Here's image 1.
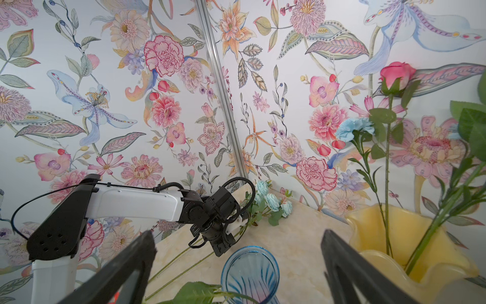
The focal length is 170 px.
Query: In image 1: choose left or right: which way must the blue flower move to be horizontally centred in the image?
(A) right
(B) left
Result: B
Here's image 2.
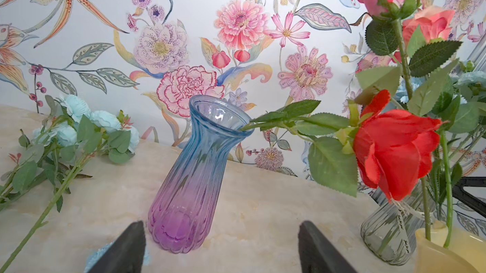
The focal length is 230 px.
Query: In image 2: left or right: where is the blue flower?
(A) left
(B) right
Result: A
